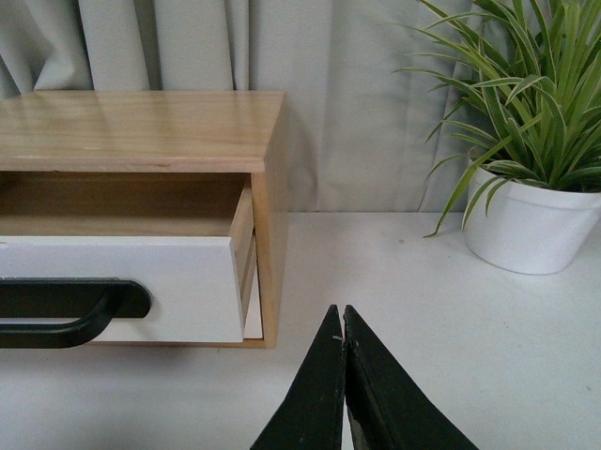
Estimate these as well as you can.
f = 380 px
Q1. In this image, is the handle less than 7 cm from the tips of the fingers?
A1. no

